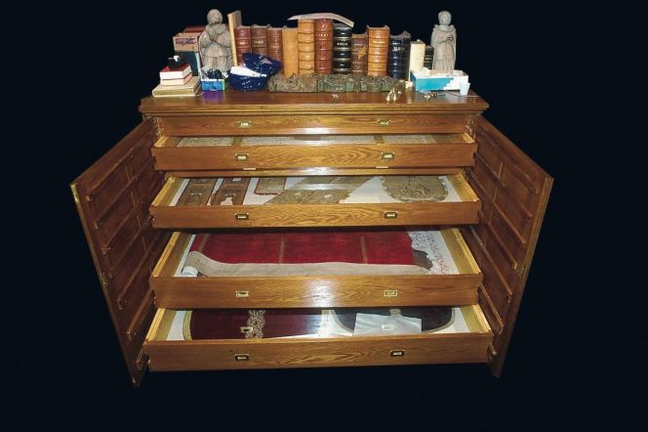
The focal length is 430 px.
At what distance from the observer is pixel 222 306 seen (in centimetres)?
250

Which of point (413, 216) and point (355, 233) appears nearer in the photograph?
point (413, 216)

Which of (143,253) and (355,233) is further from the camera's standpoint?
(355,233)

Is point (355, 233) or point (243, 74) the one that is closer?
point (243, 74)

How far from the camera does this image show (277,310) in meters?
2.95

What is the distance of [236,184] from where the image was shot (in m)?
2.86

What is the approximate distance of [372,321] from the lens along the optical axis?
112 inches

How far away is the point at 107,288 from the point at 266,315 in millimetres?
1098

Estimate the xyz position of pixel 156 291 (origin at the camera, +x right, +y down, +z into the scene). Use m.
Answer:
(-0.96, 0.43, 2.45)

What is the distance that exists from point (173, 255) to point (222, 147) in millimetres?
851

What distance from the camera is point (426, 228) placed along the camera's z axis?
3264mm

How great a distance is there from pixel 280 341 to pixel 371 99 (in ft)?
4.89

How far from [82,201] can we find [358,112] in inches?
58.6

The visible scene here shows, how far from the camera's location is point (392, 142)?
2.66m

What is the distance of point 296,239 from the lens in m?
3.12

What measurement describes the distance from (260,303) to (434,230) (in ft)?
4.84

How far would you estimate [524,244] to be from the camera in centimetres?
209

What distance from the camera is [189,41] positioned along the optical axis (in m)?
2.65

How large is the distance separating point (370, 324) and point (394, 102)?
55.8 inches

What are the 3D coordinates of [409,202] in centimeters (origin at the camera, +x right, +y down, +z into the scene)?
(50, -8, 251)

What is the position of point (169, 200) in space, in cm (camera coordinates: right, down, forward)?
(-95, -9, 263)
